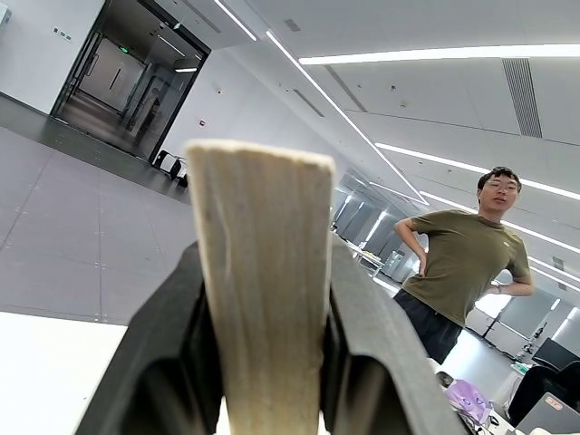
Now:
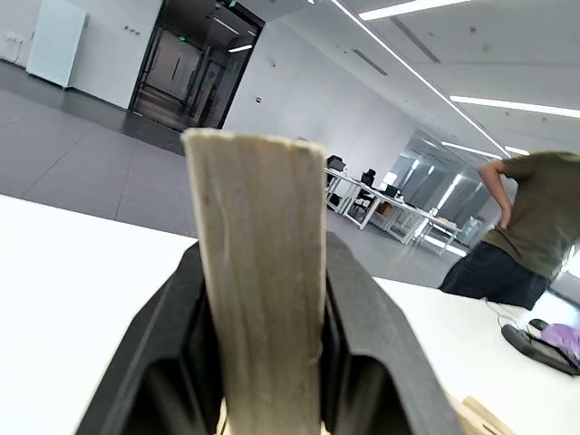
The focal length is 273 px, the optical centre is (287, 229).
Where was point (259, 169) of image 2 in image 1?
moved
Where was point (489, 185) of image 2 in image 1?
[399, 232]
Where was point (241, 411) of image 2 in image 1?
on the gripper
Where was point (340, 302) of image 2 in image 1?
on the gripper
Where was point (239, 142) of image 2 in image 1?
moved
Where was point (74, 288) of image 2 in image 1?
out of view
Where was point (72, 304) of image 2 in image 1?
out of view
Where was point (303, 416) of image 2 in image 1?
moved
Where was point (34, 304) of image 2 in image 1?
out of view
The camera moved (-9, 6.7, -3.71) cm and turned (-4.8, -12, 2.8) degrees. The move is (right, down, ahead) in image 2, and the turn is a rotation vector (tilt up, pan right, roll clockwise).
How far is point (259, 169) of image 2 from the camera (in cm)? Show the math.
Match in image 1: it moved, so can't triangulate
Estimated depth ~ 5.5 cm
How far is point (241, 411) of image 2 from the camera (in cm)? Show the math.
Match in image 1: it moves with the camera, so can't triangulate
Estimated depth ~ 6.6 cm
